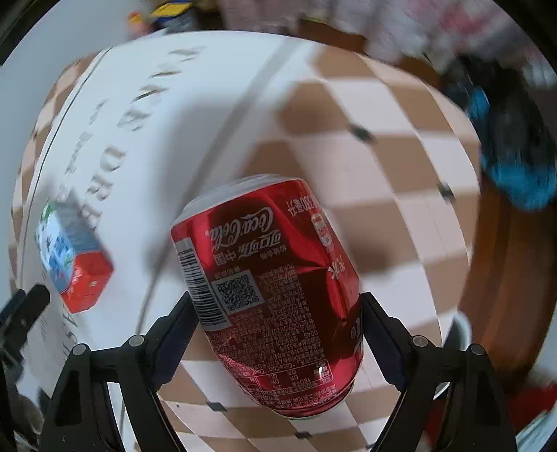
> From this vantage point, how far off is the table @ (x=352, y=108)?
about 0.138 meters
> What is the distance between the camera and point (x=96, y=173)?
about 0.140 meters
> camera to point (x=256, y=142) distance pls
about 0.138 meters
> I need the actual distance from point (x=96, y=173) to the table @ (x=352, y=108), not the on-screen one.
about 0.210 meters
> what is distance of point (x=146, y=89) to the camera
about 0.141 meters
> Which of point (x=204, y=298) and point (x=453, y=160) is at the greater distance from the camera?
point (x=453, y=160)
